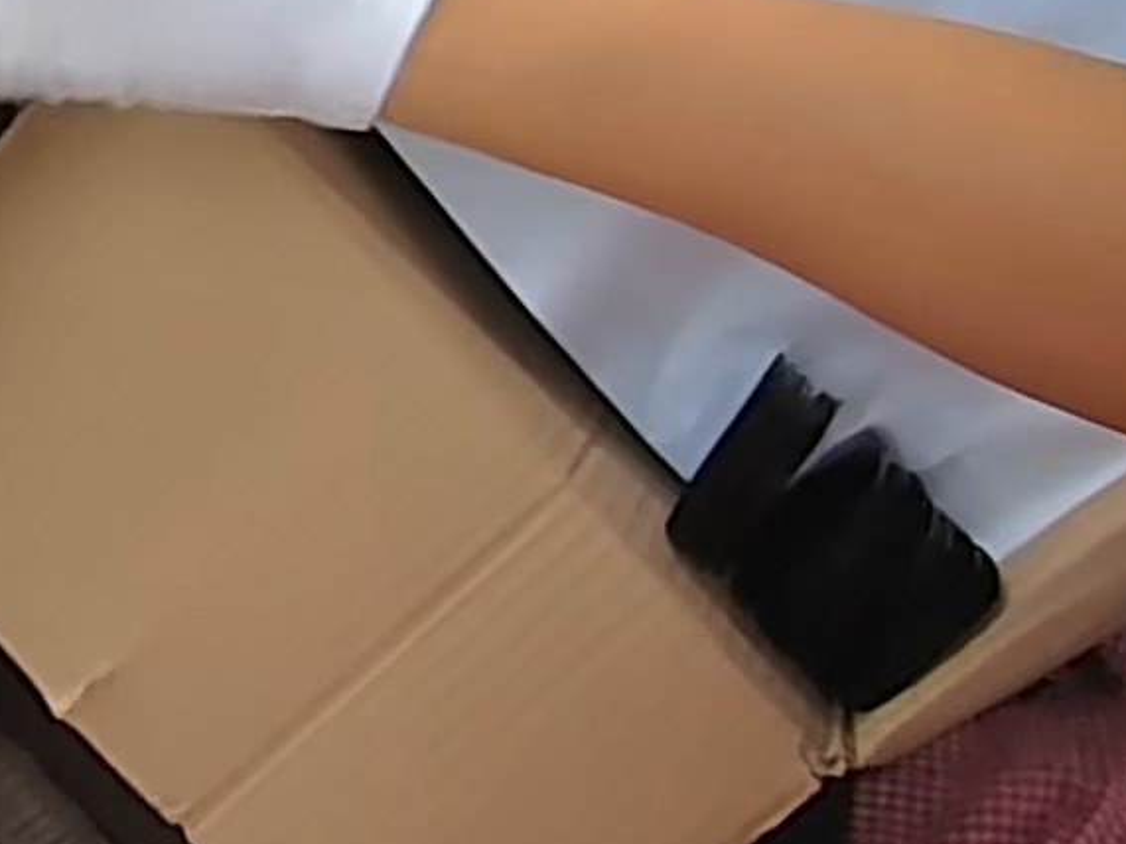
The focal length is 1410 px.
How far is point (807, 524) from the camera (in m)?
0.364
